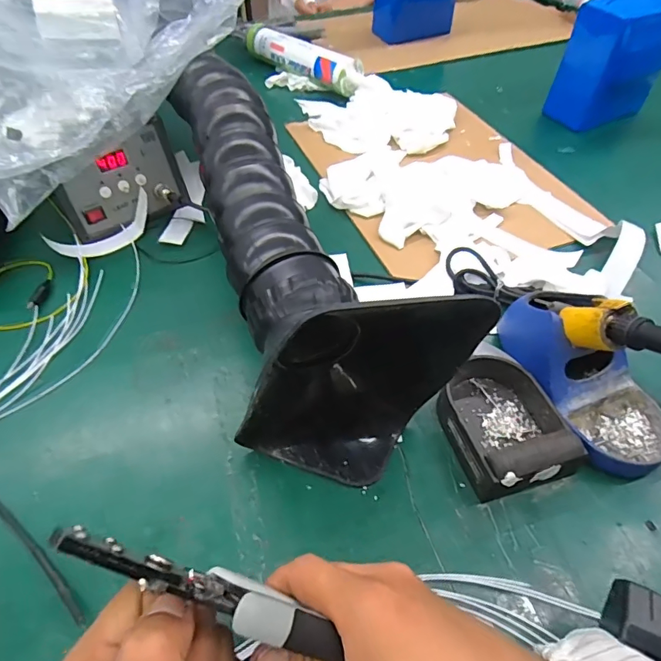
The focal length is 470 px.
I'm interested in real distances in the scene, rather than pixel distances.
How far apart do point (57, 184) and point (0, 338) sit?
0.154m

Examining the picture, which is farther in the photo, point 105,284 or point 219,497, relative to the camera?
point 105,284

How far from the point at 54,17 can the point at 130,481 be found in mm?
408

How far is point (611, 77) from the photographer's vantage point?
0.601 metres

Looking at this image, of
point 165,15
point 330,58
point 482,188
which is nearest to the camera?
point 165,15

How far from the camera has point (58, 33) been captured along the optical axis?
42.0 cm

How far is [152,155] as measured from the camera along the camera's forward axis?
1.687 feet

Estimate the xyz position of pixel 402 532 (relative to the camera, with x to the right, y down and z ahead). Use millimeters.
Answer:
(48, 135, 314)

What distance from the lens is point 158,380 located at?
392 millimetres

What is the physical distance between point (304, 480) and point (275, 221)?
7.71 inches

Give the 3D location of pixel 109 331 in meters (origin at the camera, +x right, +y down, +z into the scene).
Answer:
(-0.204, 0.001, 0.431)

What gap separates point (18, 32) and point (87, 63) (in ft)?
0.225

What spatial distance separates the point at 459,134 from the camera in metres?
0.644

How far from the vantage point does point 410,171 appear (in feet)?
1.819

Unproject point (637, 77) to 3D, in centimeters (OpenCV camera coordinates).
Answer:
(40.4, -33.3, 61.7)

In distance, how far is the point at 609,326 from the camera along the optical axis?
12.85 inches

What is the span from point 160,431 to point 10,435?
0.369ft

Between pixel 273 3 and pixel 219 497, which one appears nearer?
pixel 219 497

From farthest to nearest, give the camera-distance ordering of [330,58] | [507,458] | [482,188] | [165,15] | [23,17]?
[330,58], [482,188], [165,15], [23,17], [507,458]

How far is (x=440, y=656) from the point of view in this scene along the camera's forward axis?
0.192 m

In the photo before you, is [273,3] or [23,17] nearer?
[23,17]

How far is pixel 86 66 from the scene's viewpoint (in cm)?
42.2

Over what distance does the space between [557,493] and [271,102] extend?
25.95 inches
